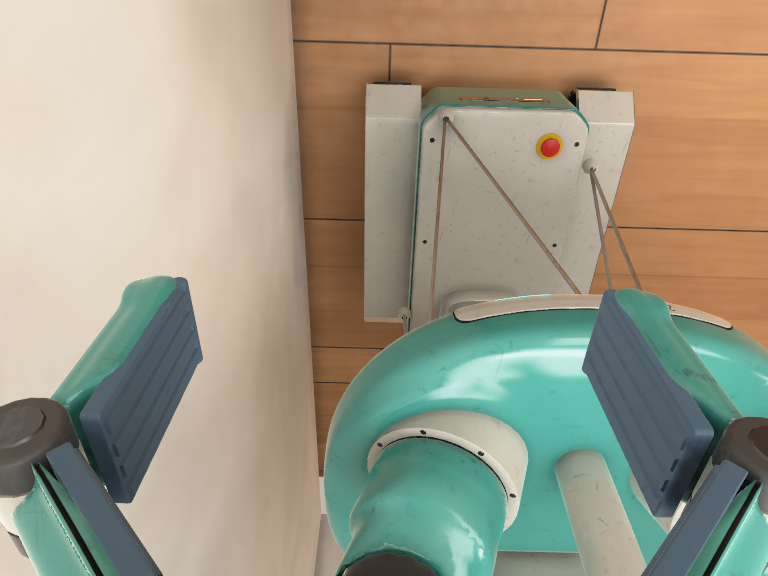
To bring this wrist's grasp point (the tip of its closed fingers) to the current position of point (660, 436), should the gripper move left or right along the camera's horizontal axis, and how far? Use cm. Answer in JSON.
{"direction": "right", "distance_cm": 4.8}

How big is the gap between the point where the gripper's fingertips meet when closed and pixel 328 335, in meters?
1.382

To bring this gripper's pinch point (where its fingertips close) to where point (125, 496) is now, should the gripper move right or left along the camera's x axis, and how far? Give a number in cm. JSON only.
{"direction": "left", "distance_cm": 5.1}

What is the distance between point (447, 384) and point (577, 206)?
72.8cm

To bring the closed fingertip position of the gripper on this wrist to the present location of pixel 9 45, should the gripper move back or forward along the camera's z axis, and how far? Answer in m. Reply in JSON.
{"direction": "forward", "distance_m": 0.140}

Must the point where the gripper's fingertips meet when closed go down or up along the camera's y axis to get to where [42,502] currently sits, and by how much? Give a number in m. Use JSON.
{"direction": "down", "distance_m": 0.024}

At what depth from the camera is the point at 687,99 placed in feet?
3.783

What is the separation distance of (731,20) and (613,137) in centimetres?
33.6

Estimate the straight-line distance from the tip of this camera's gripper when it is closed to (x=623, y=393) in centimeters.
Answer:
5.4

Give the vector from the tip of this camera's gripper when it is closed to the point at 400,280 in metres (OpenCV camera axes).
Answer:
(0.034, -0.025, 1.086)

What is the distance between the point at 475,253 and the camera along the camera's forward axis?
1.109 meters

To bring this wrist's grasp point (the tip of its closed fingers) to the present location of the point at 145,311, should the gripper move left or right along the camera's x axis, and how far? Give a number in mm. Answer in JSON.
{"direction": "left", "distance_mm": 52}

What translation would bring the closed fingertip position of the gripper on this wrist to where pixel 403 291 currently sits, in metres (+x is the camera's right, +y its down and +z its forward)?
(0.041, -0.001, 1.101)

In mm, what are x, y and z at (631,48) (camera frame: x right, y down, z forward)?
(491, -475, 1100)

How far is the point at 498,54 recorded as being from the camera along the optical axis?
3.639 feet

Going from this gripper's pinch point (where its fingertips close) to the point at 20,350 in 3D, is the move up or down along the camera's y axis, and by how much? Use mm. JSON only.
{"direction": "down", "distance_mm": 24}

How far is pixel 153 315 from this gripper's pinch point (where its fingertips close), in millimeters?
55

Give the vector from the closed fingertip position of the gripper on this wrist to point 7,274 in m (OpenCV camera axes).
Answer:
(-0.192, -0.015, 0.144)

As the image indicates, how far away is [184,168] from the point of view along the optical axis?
0.523 m

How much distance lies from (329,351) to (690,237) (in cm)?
95.5
